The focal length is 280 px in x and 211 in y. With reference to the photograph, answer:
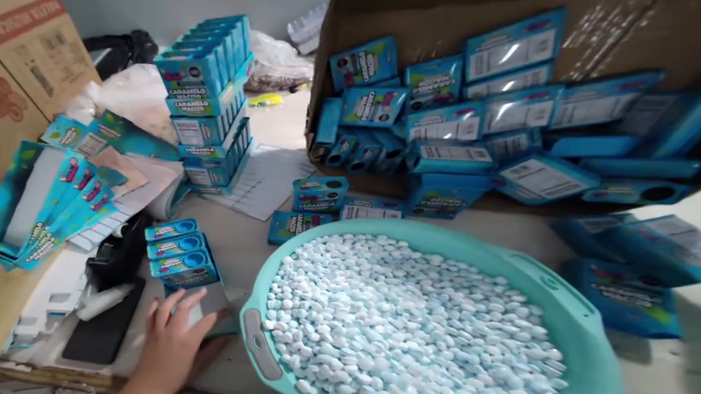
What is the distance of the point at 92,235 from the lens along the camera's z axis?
1.029 ft

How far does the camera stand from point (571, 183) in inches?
21.84

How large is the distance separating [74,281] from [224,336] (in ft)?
0.798

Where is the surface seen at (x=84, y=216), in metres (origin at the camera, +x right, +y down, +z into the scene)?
(-0.398, 0.029, 0.314)

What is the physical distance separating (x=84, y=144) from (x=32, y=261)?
347 mm

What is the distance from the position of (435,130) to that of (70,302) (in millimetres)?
667

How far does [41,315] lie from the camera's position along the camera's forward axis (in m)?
0.222

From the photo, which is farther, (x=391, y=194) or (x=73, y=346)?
(x=391, y=194)

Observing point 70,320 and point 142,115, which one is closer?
point 70,320

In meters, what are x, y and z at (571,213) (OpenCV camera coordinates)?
(0.315, 0.045, 0.630)

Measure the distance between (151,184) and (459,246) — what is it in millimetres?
481

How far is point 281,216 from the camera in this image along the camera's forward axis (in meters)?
0.466

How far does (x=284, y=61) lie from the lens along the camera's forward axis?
801mm

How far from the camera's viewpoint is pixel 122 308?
0.966ft

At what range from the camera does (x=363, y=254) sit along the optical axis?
39.0 cm

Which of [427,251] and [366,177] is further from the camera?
[366,177]

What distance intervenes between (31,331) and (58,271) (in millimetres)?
113

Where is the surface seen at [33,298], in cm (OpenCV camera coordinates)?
(-41.3, 18.1, 22.5)

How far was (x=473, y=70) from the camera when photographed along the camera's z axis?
22.85 inches

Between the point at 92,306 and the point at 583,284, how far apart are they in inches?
25.66

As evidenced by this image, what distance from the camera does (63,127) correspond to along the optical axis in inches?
16.38
